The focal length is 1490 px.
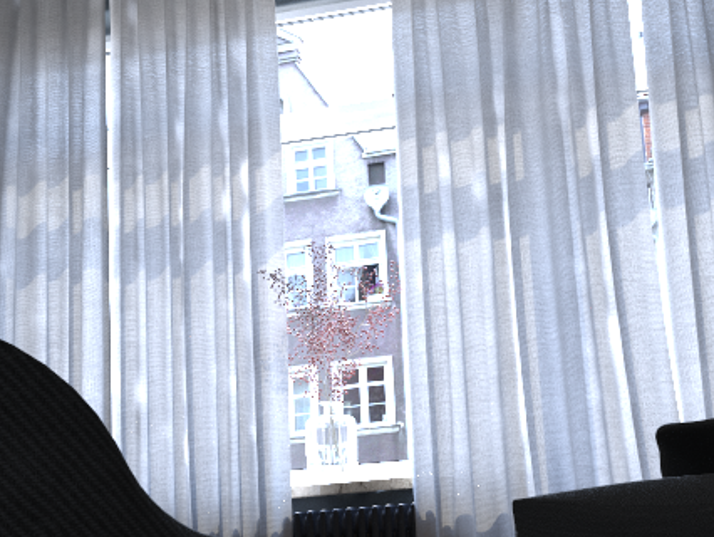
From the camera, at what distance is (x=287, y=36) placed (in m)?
5.82

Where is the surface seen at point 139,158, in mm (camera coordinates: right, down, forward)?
(-784, -401, 5500)

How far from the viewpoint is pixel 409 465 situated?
5.31 meters

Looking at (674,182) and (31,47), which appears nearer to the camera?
(674,182)

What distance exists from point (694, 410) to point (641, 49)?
141 cm

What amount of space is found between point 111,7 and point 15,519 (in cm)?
434

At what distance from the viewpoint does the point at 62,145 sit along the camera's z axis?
18.5 feet

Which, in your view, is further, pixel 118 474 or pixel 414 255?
pixel 414 255

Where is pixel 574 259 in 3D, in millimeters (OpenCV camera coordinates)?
(709, -30, 4823)

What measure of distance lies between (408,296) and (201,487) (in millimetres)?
956

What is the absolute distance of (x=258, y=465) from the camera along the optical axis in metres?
5.08

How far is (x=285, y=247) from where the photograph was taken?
5657mm

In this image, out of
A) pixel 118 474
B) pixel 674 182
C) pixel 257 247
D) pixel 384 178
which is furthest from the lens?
pixel 384 178

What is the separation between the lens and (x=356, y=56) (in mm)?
5692

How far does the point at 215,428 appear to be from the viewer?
521 centimetres

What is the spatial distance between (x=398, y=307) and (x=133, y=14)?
1.47 meters

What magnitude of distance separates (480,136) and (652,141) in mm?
595

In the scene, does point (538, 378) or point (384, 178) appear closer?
point (538, 378)

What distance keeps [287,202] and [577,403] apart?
1.54 m

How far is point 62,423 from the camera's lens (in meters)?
1.56

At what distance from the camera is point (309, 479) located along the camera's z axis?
5236 millimetres

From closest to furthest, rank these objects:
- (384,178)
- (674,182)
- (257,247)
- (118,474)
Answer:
1. (118,474)
2. (674,182)
3. (257,247)
4. (384,178)

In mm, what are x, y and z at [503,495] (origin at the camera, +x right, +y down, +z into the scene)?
(474, 733, 4800)
